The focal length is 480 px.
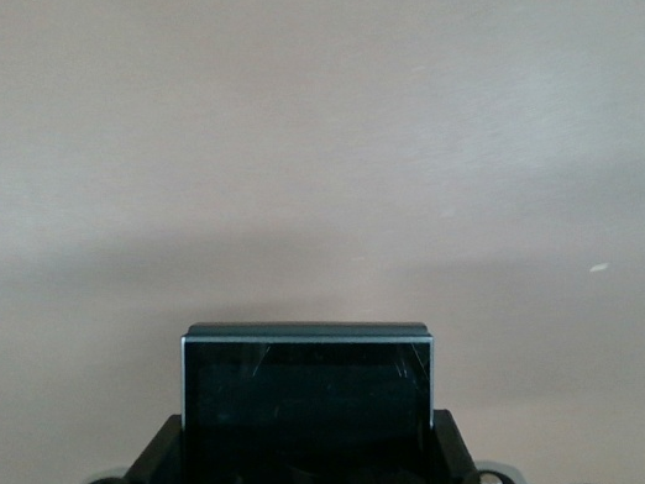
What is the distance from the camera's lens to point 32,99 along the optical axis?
0.878 ft

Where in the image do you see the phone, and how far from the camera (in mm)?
(304,430), 136 mm

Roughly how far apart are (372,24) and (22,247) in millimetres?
233

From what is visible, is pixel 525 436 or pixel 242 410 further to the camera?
pixel 525 436

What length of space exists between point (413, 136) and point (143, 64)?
0.15 metres

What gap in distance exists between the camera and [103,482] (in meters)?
0.11

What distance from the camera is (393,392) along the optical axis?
0.14m

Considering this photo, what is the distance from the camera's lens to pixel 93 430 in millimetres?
285

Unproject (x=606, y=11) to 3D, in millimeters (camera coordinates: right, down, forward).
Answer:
(160, -130, 265)

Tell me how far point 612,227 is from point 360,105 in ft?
0.54

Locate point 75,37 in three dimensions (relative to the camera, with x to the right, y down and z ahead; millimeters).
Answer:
(-133, -111, 265)

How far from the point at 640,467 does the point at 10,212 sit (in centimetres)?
41.0

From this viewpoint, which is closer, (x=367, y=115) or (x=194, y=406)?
(x=194, y=406)

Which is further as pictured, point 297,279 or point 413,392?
point 297,279

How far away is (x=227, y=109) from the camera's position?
10.57 inches

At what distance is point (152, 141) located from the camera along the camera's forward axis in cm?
27.0

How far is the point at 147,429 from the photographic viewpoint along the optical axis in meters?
0.28

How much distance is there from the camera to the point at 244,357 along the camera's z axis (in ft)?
0.45
